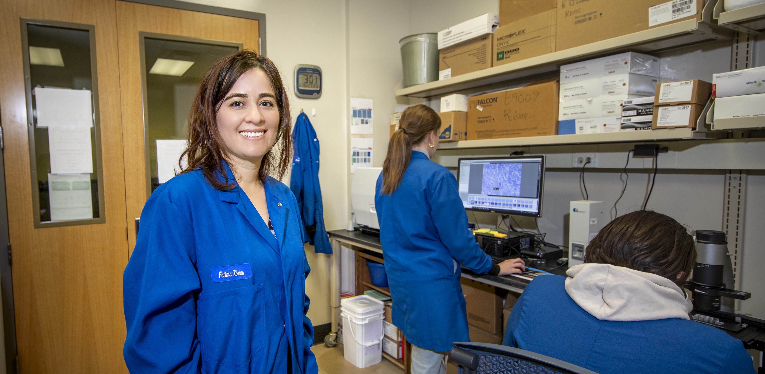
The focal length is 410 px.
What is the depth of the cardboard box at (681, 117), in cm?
155.9
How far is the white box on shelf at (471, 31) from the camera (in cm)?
242.0
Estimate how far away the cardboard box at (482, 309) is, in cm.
207.4
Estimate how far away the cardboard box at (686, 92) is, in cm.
155.0
